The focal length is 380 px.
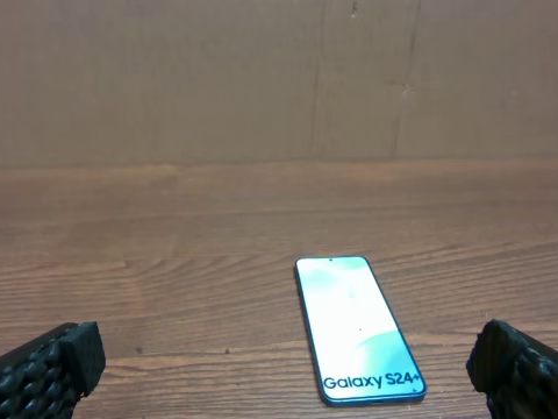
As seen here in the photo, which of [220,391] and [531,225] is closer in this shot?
[220,391]

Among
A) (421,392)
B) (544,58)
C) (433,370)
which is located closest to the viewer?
(421,392)

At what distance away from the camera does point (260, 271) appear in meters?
0.38

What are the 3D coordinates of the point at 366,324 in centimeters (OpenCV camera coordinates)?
(7.3, 9.6, 31.6)

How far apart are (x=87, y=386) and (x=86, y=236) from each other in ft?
1.22

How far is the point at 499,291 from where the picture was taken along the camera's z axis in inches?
14.53

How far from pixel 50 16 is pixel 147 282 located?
1.285 ft

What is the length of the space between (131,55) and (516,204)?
57.8 cm

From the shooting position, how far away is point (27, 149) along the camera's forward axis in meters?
0.56

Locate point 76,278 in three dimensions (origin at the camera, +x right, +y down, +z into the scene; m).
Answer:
(-0.196, 0.067, 0.360)

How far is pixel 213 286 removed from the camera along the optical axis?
14.10 inches

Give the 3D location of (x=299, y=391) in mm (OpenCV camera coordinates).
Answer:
(14, 130, 268)

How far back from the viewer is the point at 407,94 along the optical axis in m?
0.61

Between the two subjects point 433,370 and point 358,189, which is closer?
point 433,370

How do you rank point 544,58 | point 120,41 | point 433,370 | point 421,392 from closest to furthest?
1. point 421,392
2. point 433,370
3. point 120,41
4. point 544,58

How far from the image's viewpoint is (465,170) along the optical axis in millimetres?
624

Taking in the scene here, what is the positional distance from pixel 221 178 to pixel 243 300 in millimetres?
259

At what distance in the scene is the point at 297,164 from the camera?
0.62m

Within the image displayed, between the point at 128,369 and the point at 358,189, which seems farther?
the point at 358,189

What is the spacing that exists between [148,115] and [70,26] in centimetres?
15.0

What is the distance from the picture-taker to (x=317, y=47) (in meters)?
0.56

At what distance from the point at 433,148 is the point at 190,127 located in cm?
41.3

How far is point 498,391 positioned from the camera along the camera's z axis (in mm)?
86
